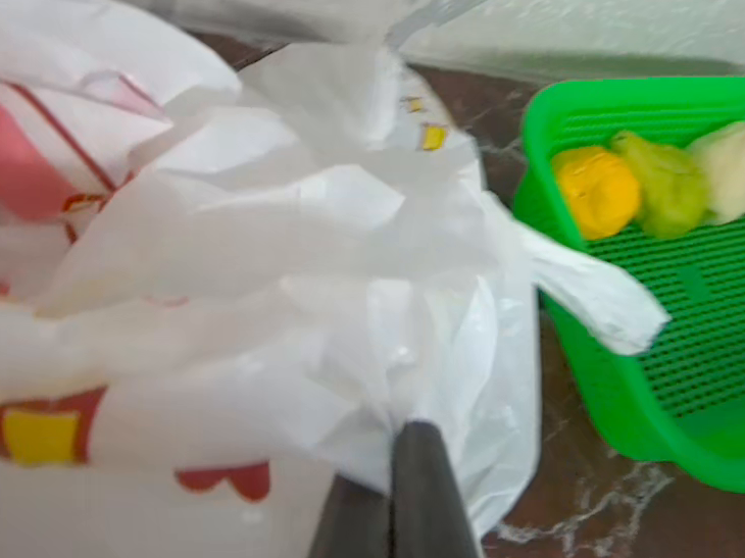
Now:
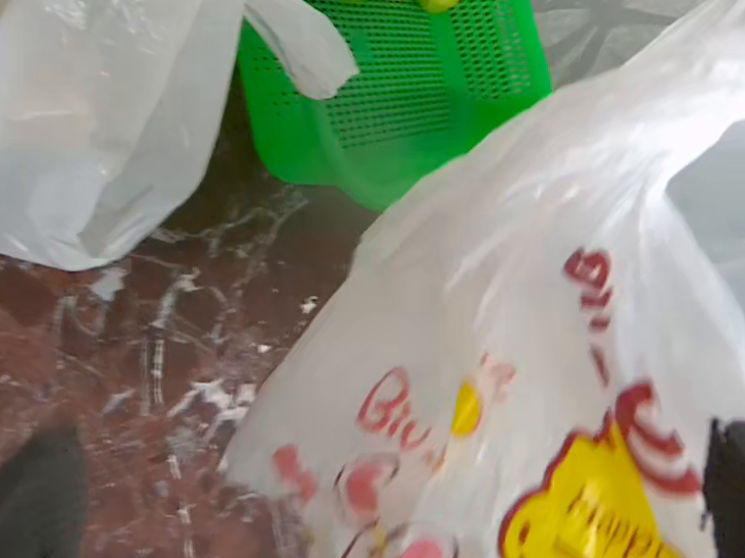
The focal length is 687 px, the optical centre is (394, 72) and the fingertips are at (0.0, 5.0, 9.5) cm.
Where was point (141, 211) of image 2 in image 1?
[484, 496]
